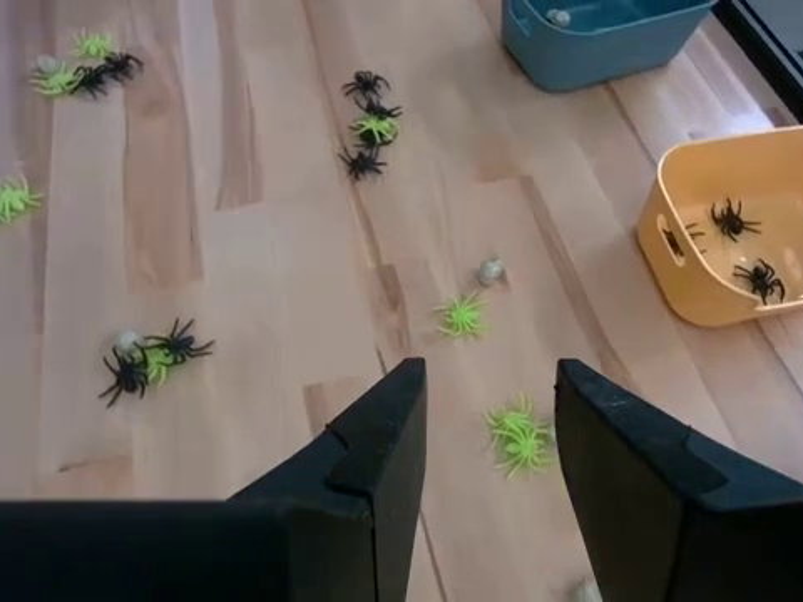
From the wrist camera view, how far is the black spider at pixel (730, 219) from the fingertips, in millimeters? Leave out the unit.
315

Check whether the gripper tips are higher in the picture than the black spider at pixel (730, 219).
no

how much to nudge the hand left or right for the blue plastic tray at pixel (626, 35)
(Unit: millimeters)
right: 111

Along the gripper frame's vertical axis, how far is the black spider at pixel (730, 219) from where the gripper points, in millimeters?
down: 24

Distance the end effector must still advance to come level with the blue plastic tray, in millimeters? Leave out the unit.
320

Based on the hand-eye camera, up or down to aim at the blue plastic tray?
up

